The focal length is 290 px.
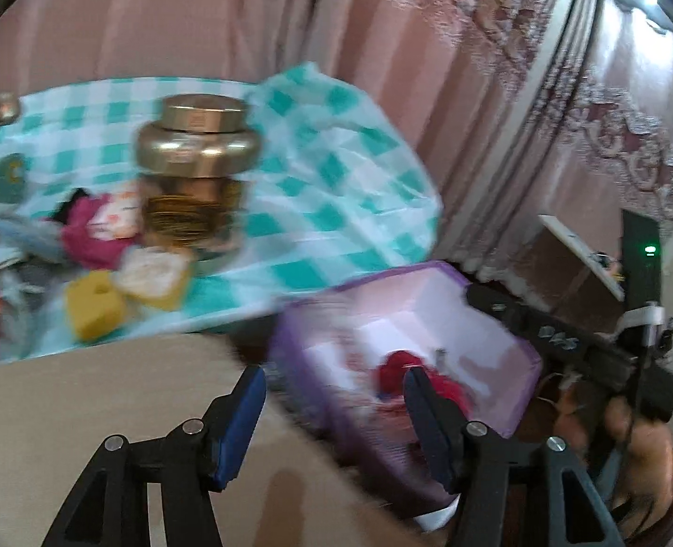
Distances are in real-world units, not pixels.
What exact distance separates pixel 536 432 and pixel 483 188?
1276 millimetres

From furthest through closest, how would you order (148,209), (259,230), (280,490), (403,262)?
(403,262)
(259,230)
(148,209)
(280,490)

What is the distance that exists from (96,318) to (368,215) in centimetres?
40.3

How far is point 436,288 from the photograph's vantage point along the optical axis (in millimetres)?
471

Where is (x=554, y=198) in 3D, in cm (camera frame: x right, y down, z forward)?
(126.6, -46.4, 129.3)

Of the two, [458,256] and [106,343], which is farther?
[458,256]

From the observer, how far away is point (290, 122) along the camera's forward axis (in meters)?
0.54

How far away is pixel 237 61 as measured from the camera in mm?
558

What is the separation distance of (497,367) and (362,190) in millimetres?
378

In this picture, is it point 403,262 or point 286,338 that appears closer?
point 286,338

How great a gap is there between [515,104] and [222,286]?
4.676 feet

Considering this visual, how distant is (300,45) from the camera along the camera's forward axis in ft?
1.61

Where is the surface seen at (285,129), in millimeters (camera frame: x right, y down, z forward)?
(-106, -305, 553)

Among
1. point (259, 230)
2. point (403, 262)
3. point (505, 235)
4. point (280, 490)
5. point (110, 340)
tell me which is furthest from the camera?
point (505, 235)

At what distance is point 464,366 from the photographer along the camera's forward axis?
1.430 ft

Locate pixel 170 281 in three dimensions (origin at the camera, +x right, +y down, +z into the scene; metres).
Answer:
(-0.143, 0.005, 0.221)

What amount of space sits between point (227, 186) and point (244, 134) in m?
0.05

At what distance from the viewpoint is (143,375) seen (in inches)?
6.74

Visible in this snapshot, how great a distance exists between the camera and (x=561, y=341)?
11.6cm

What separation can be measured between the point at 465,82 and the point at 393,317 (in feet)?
2.84

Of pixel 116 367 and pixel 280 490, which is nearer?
pixel 280 490

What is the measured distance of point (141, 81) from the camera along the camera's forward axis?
0.44 metres

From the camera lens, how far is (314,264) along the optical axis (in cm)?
35.7
